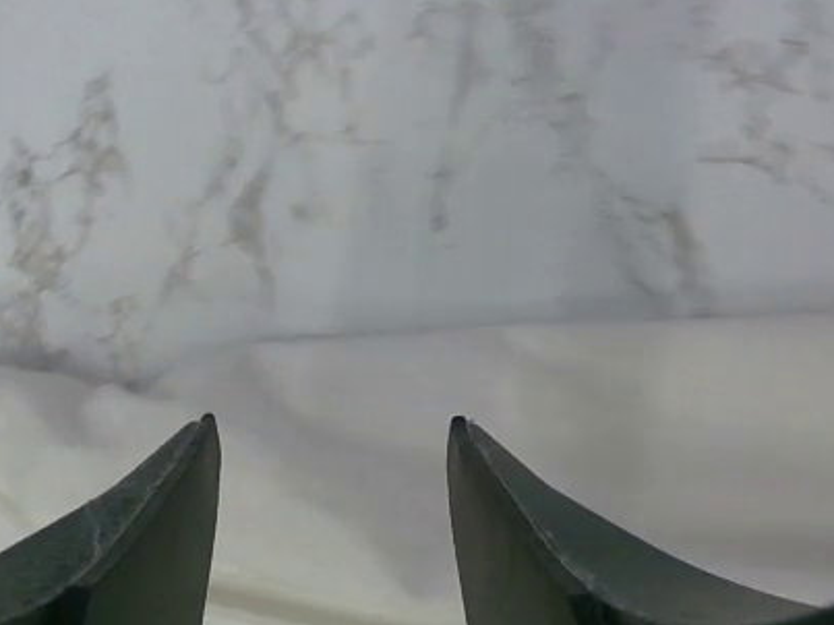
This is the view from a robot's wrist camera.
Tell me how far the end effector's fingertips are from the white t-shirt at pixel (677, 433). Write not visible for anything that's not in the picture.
Around 0.133 meters.
